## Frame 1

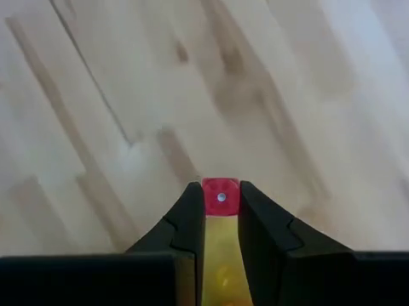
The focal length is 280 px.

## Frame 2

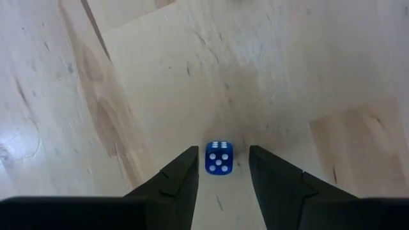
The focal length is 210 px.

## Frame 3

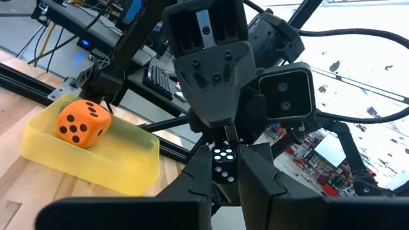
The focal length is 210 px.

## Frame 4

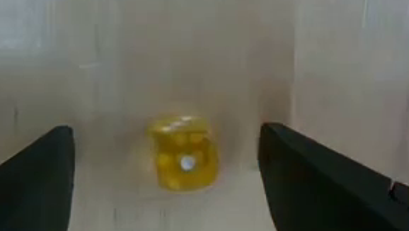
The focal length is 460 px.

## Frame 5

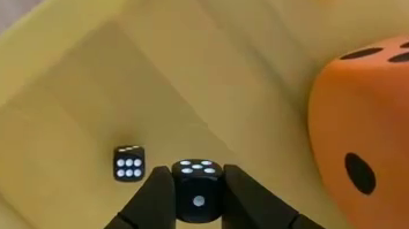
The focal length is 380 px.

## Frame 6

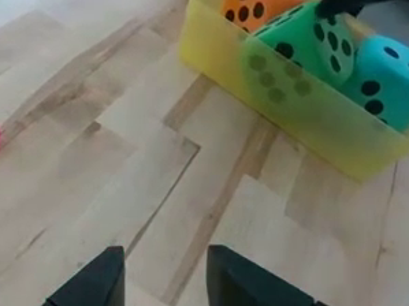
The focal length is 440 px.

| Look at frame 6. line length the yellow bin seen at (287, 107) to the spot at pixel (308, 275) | 171 mm |
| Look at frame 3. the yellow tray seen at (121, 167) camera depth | 400 mm |
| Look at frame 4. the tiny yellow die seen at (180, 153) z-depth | 112 mm |
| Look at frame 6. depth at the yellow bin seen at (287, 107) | 453 mm |
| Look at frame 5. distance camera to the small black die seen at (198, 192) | 100 mm |
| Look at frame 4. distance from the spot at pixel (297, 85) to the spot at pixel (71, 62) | 57 mm |
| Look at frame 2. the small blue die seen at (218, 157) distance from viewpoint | 106 mm |
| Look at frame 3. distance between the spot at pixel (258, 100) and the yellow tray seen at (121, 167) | 317 mm |
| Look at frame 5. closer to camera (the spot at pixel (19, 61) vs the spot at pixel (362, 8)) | the spot at pixel (19, 61) |
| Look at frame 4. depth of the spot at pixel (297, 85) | 121 mm |
